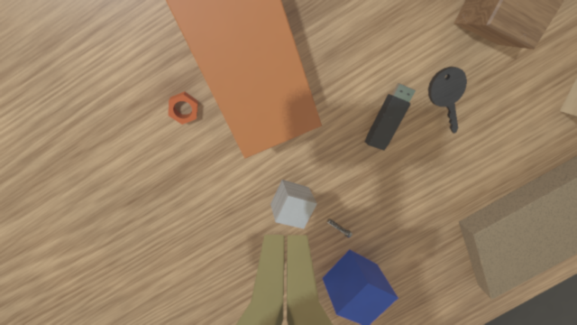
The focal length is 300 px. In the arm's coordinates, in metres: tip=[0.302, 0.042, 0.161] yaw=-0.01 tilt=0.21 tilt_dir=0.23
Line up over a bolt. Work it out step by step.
Bolt: pixel (339, 227)
Going straight down, the gripper lands at: (255, 139)
Error right in the picture ≈ 0.067 m
Error up in the picture ≈ -0.081 m
Picture right, in the arm's axes = (cos(yaw), sin(yaw)) = (cos(-0.01), sin(-0.01)) = (1.000, -0.010)
Picture up, in the arm's axes = (-sin(yaw), cos(yaw)) = (0.010, 1.000)
Move = error right × picture right + error up × picture up = 0.067 × (1.000, -0.010) + (-0.081) × (0.010, 1.000) = (0.066, -0.082) m
New position = tip + move = (0.302, 0.042) + (0.066, -0.082) = (0.368, -0.040) m
Distance to move = √(0.066² + (-0.082)²) = 0.105 m
Lined up before the move (within 0.02 m)? 0.105 ≥ 0.02, so no
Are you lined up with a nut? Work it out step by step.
Nut: pixel (178, 116)
Going straight down, the gripper lands at: (255, 139)
Error right in the picture ≈ -0.046 m
Error up in the picture ≈ 0.022 m
Picture right, in the arm's axes = (cos(yaw), sin(yaw)) = (cos(-0.01), sin(-0.01)) = (1.000, -0.010)
Picture up, in the arm's axes = (-sin(yaw), cos(yaw)) = (0.010, 1.000)
Move = error right × picture right + error up × picture up = -0.046 × (1.000, -0.010) + 0.022 × (0.010, 1.000) = (-0.046, 0.022) m
New position = tip + move = (0.302, 0.042) + (-0.046, 0.022) = (0.256, 0.064) m
Distance to move = √((-0.046)² + 0.022²) = 0.051 m
Lined up (within 0.02 m)? 0.051 ≥ 0.02, so no
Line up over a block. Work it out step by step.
Block: pixel (293, 204)
Going straight down, the gripper lands at: (255, 139)
Error right in the picture ≈ 0.022 m
Error up in the picture ≈ -0.040 m
Picture right, in the arm's axes = (cos(yaw), sin(yaw)) = (cos(-0.01), sin(-0.01)) = (1.000, -0.010)
Picture up, in the arm's axes = (-sin(yaw), cos(yaw)) = (0.010, 1.000)
Move = error right × picture right + error up × picture up = 0.022 × (1.000, -0.010) + (-0.040) × (0.010, 1.000) = (0.022, -0.040) m
New position = tip + move = (0.302, 0.042) + (0.022, -0.040) = (0.324, 0.002) m
Distance to move = √(0.022² + (-0.040)²) = 0.046 m
Lined up before the move (within 0.02 m)? 0.046 ≥ 0.02, so no
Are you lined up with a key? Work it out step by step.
Key: pixel (448, 91)
Going straight down, the gripper lands at: (255, 139)
Error right in the picture ≈ 0.139 m
Error up in the picture ≈ 0.029 m
Picture right, in the arm's axes = (cos(yaw), sin(yaw)) = (cos(-0.01), sin(-0.01)) = (1.000, -0.010)
Picture up, in the arm's axes = (-sin(yaw), cos(yaw)) = (0.010, 1.000)
Move = error right × picture right + error up × picture up = 0.139 × (1.000, -0.010) + 0.029 × (0.010, 1.000) = (0.139, 0.028) m
New position = tip + move = (0.302, 0.042) + (0.139, 0.028) = (0.441, 0.070) m
Distance to move = √(0.139² + 0.028²) = 0.142 m
Lined up (within 0.02 m)? 0.142 ≥ 0.02, so no
